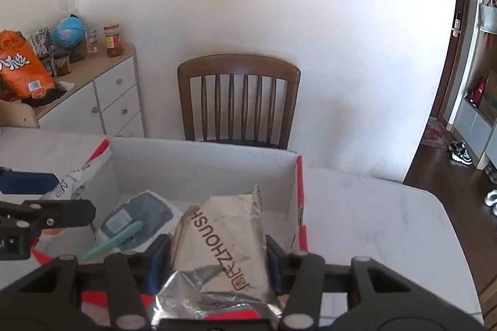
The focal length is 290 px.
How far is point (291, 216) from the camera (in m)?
0.36
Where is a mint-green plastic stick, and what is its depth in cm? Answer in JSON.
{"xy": [116, 242], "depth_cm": 32.4}
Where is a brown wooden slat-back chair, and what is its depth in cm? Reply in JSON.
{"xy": [245, 66], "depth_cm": 99.0}
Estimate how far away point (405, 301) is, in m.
0.06
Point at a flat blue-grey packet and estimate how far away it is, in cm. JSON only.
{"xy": [146, 215], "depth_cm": 35.7}
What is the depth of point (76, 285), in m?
0.08
